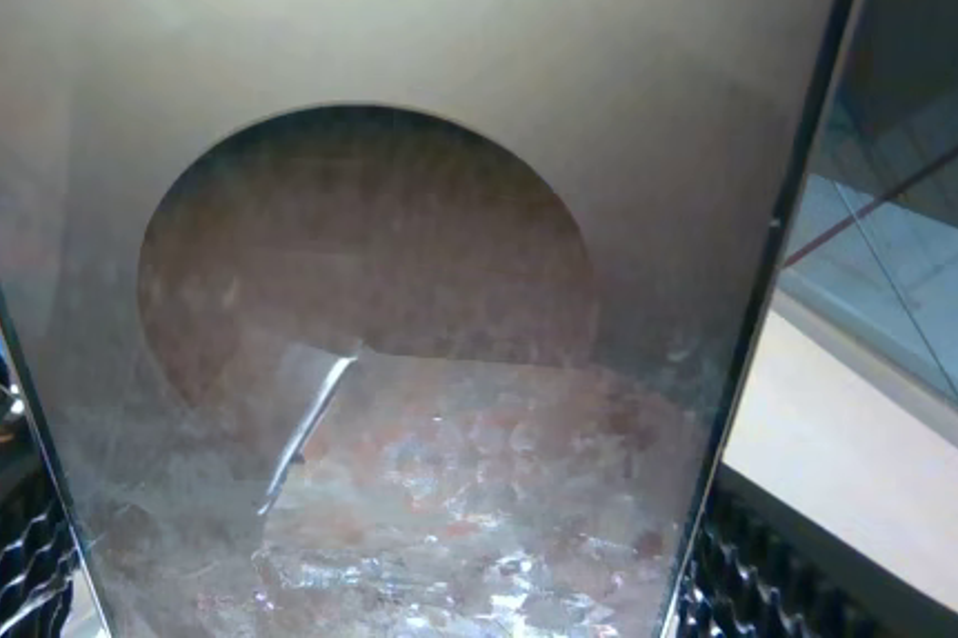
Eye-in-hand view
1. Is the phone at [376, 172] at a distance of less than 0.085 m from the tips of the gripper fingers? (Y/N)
Y
